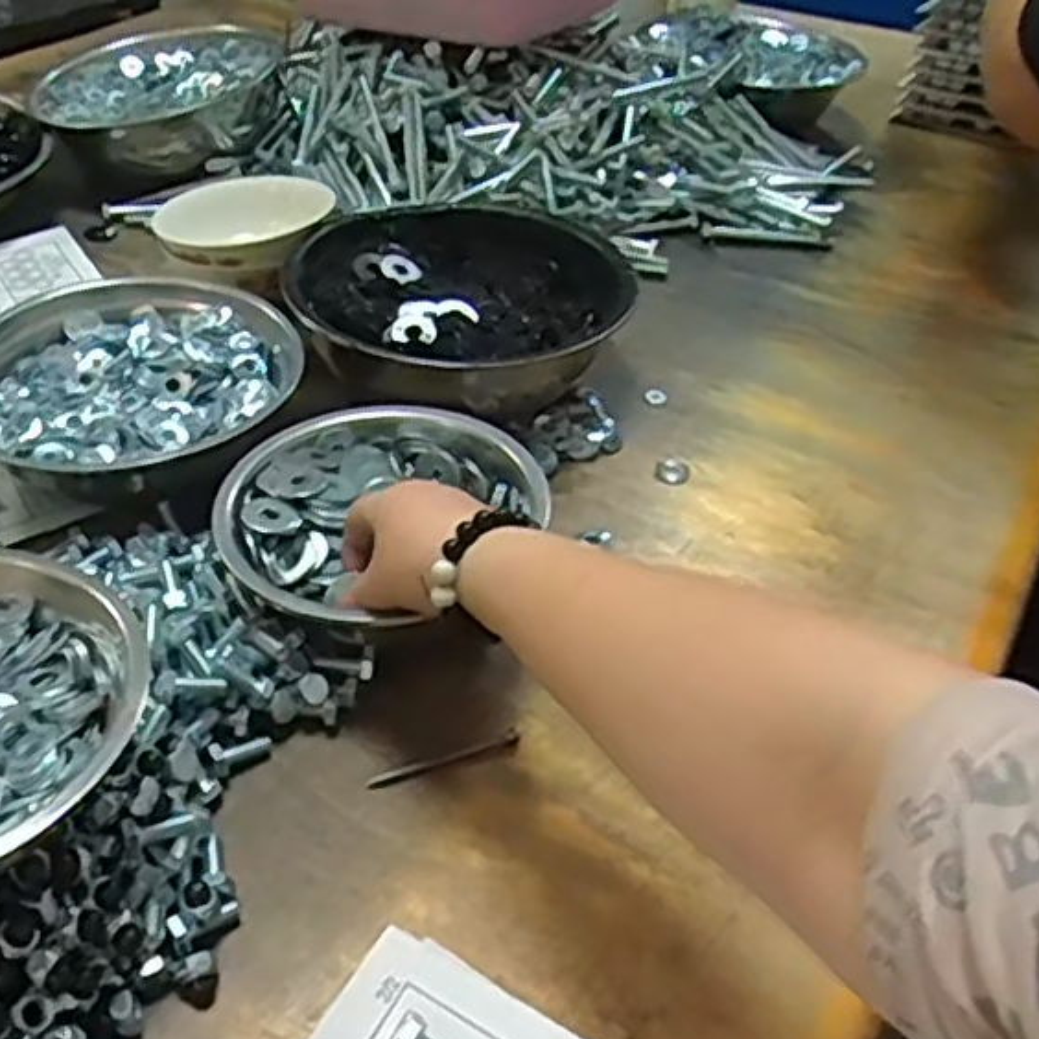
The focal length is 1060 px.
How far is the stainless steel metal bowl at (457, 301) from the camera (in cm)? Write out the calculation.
Opposite edges: (283, 264), (621, 327)
Actual size: about 24.6 cm
Size in the image = sqrt((621 - 283)^2 + (327 - 264)^2) = 344 px
Distance = focal length * actual size / size in the image = 1060 * 24.6 / 344 = 75.8 cm
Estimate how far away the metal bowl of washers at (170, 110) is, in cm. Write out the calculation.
Opposite edges: (25, 100), (281, 64)
Actual size: about 25.3 cm
Size in the image = sqrt((281 - 25)^2 + (100 - 64)^2) = 259 px
Distance = focal length * actual size / size in the image = 1060 * 25.3 / 259 = 103.5 cm
